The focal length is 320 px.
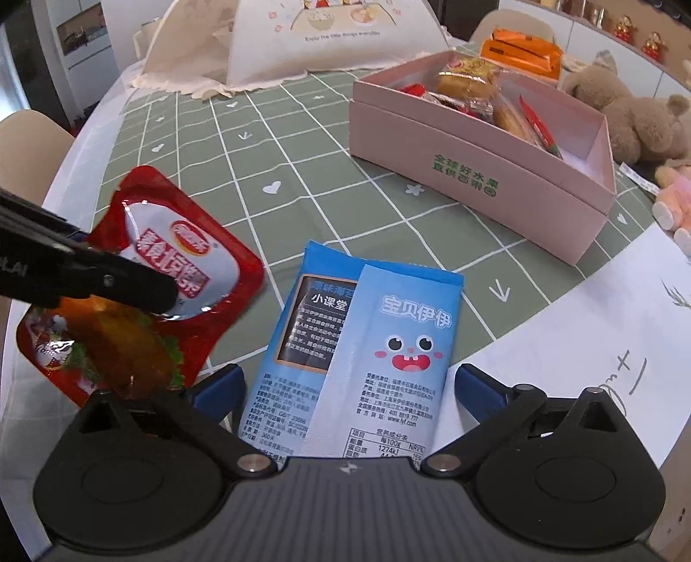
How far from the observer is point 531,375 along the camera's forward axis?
150 mm

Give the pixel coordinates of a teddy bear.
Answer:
[626,116]

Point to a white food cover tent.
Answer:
(337, 39)

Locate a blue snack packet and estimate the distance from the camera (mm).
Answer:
(367,346), 148 mm

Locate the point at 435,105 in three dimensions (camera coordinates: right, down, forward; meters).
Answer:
(0.056, -0.121, 0.179)

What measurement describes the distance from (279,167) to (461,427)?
9.00 inches

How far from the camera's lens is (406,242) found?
20.0 centimetres

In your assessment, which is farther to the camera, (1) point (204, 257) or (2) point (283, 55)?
(2) point (283, 55)

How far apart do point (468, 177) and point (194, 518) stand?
0.23 meters

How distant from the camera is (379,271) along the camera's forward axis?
170mm

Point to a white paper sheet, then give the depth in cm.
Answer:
(582, 328), 16.4 cm

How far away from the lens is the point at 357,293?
16.2 cm

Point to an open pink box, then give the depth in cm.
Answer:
(475, 172), 19.5 cm

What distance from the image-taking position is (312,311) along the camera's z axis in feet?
0.52

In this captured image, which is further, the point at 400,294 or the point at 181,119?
the point at 181,119

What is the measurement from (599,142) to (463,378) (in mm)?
289

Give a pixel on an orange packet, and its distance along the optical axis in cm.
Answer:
(523, 52), 39.1 cm

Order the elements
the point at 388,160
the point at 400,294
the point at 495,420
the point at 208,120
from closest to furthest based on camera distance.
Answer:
the point at 495,420, the point at 400,294, the point at 388,160, the point at 208,120

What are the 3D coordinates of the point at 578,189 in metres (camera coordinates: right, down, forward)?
(0.140, -0.063, 0.153)

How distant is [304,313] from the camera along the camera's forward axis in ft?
0.51

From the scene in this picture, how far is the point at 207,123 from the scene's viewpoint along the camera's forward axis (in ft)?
1.00

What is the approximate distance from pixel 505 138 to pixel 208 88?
41.1 cm

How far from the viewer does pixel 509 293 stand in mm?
179
